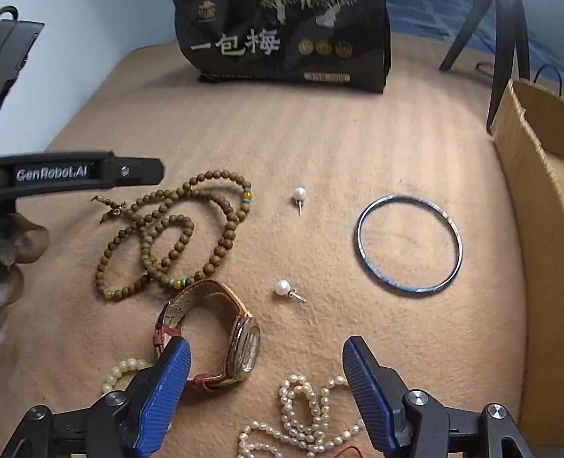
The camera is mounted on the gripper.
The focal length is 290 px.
**Question:** How far is point column 510, row 263 from me, looking through this camera?
**Answer:** Approximately 14.4cm.

**Question:** what depth is point column 259, row 311 at
**Answer:** Roughly 15.6cm from the viewpoint.

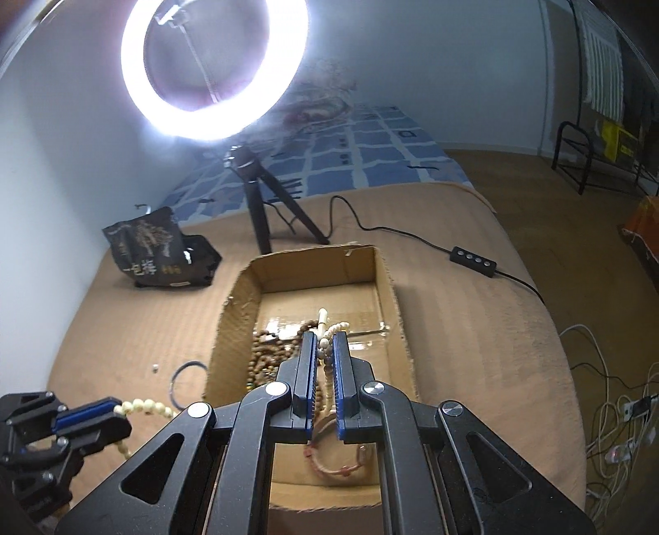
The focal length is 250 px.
**Question:** How far is point column 320, row 469 from me, looking through this camera?
**Answer:** Approximately 16.3cm.

**Question:** what depth is point column 211, row 419 at
**Answer:** Roughly 6.2cm from the viewpoint.

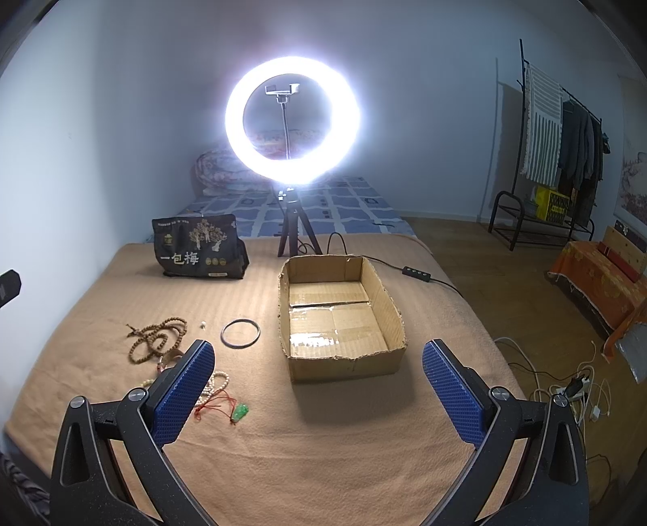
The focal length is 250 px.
**Question:** How far is point column 506, row 350 from me, looking through this camera?
**Answer:** Approximately 71.3cm.

**Question:** what depth is point column 386, row 184 at
**Answer:** Roughly 174.6cm from the viewpoint.

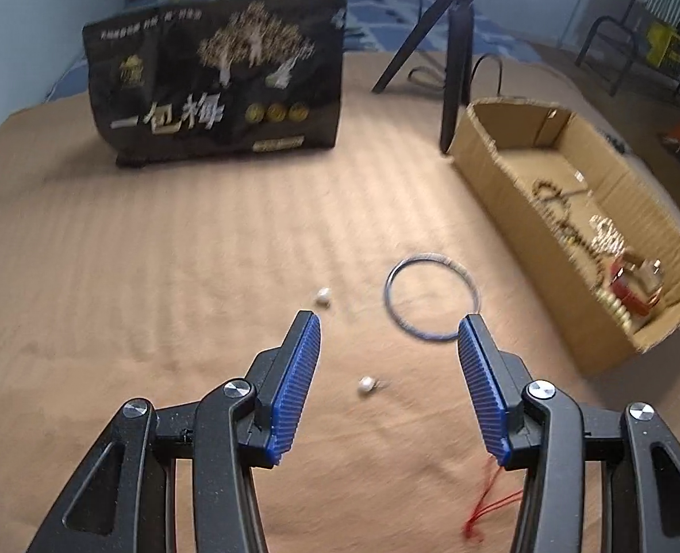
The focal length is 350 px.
**Question:** How far is point column 494, row 331 from me, looking through this camera?
**Answer:** Approximately 23.7cm.

**Question:** what depth is point column 411, row 37 at
**Answer:** Roughly 31.2cm from the viewpoint.

